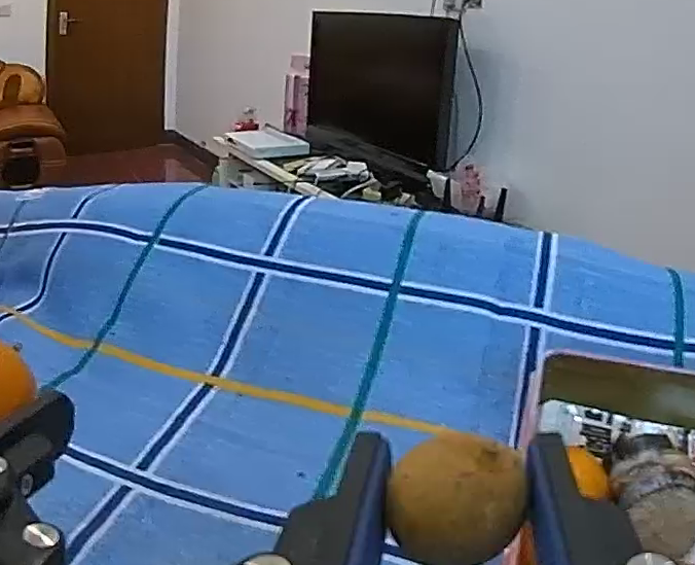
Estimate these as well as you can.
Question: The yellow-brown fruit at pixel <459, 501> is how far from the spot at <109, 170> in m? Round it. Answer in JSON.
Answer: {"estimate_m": 4.2}

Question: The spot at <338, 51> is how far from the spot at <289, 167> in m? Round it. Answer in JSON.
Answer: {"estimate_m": 0.4}

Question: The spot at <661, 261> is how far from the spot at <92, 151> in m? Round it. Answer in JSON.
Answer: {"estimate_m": 4.1}

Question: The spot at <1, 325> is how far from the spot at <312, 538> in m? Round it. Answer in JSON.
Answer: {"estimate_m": 0.3}

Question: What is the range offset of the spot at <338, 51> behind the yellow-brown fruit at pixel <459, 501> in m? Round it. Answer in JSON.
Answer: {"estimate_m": 2.0}

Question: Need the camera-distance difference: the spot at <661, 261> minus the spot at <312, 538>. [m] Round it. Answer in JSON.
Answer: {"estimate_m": 1.2}

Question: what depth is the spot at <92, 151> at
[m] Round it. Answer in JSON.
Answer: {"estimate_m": 4.3}

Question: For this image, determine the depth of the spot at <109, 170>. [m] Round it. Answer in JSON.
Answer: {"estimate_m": 3.9}

